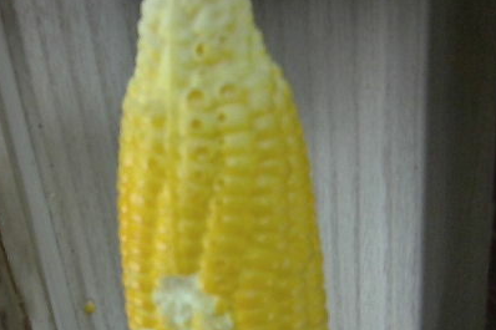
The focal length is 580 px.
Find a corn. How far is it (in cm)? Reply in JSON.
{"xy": [222, 257], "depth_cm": 11.3}
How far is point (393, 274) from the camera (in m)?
0.27
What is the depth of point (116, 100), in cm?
23.1
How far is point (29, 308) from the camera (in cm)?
22.3
